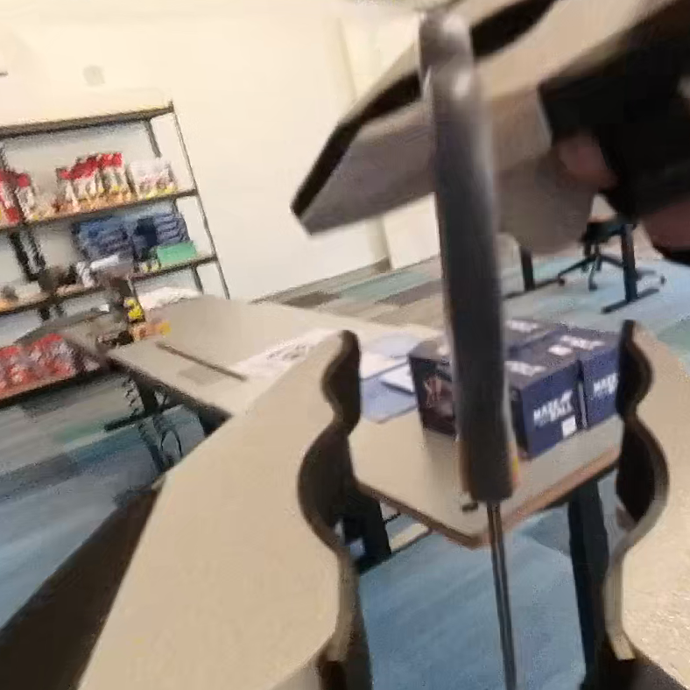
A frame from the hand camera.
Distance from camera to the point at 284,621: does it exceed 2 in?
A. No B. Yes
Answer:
B. Yes
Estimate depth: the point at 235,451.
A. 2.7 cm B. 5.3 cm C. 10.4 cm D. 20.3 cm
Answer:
C. 10.4 cm
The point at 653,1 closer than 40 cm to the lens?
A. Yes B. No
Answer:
A. Yes
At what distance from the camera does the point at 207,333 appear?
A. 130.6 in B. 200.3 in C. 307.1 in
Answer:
A. 130.6 in
